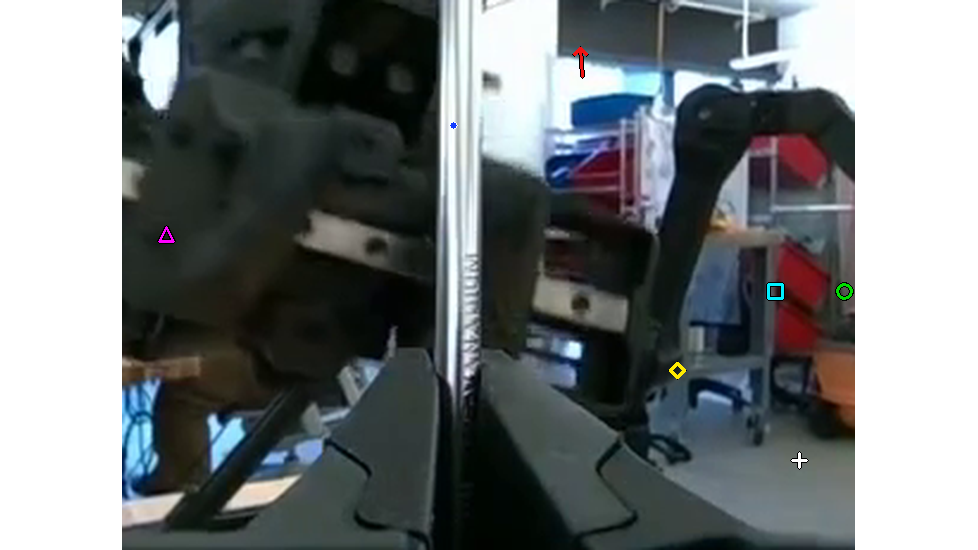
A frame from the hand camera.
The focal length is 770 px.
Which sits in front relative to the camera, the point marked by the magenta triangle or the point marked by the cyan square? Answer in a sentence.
Of the point marked by the magenta triangle and the point marked by the cyan square, the one in front from the camera's view is the point marked by the magenta triangle.
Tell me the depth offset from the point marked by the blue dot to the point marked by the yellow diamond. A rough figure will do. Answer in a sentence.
In this image, the point marked by the yellow diamond is behind the point marked by the blue dot by roughly 0.7 m.
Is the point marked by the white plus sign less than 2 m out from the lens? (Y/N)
N
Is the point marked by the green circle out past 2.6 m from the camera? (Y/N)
Y
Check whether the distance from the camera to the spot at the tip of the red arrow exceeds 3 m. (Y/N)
Y
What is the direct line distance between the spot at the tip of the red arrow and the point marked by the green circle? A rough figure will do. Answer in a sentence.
distance from the spot at the tip of the red arrow to the point marked by the green circle is roughly 2.0 m
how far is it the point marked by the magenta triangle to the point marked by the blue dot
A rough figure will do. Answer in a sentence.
The Euclidean distance from the point marked by the magenta triangle to the point marked by the blue dot measures 0.1 m.
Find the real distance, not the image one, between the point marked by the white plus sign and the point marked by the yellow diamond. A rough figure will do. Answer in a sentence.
A string stretched from the point marked by the white plus sign to the point marked by the yellow diamond would measure 3.0 m.
